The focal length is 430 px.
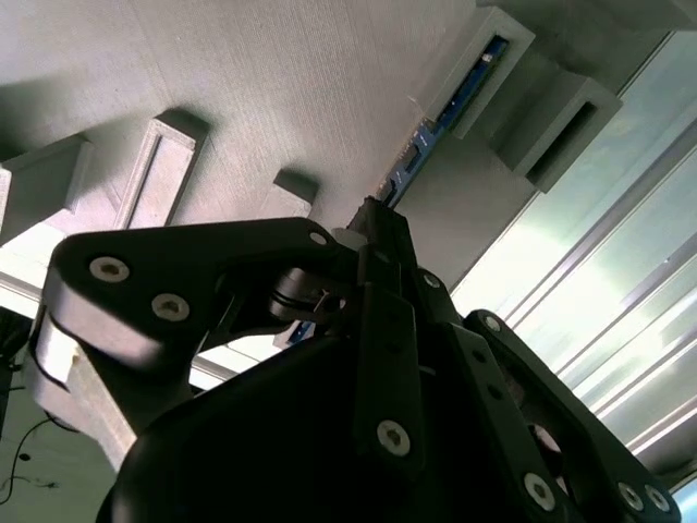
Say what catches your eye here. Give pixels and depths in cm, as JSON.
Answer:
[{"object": "gray holder", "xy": [503, 27], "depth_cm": 12.2}]

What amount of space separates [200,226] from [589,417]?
0.325ft

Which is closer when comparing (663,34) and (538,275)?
(663,34)

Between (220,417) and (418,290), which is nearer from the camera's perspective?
(220,417)

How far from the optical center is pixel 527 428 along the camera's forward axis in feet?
0.263

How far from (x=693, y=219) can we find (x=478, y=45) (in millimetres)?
129

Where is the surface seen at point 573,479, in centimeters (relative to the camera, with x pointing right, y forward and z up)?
(4.6, 8.6, -4.5)

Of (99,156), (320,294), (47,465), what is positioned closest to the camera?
(320,294)

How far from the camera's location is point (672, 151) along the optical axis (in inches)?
6.55

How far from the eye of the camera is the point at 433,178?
6.68 inches

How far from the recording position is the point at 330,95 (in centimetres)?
15.5

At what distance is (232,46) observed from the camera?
0.148 metres

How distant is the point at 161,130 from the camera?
152mm

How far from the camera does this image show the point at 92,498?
155.3 cm

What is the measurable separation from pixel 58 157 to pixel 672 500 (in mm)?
201

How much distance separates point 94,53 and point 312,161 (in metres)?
0.085

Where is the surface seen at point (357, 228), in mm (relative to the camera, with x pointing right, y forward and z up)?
(4, 146, 10)

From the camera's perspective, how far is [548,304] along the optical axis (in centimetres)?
20.4
